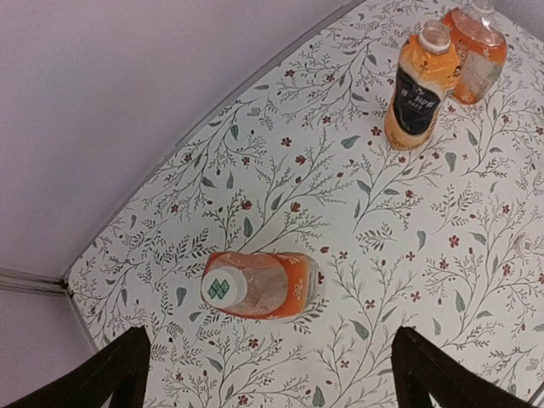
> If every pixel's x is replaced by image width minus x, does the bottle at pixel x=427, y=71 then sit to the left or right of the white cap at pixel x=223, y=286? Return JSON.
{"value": "left"}
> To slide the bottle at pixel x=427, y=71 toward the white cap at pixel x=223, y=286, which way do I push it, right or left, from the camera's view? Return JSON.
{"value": "left"}
